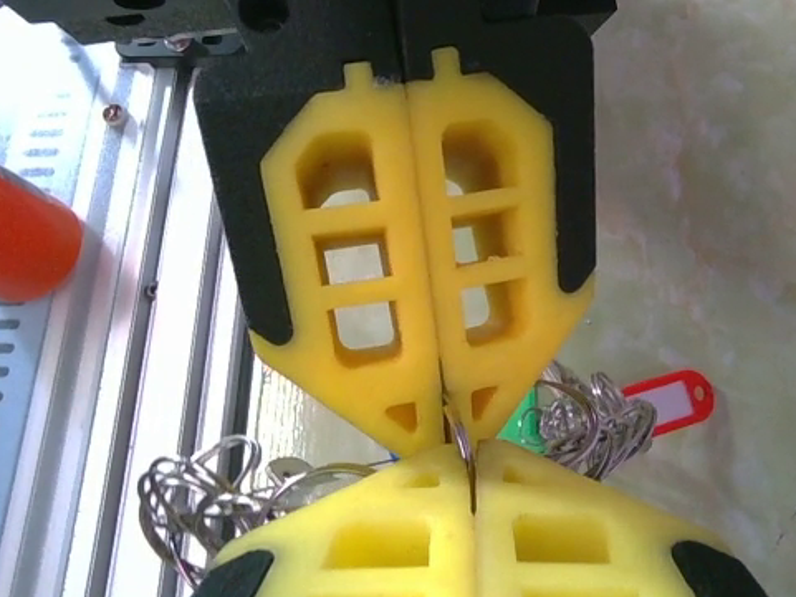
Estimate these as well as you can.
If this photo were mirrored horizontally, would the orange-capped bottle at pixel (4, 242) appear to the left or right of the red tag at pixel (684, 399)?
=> Right
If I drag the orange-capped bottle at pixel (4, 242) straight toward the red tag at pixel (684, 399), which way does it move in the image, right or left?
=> Right
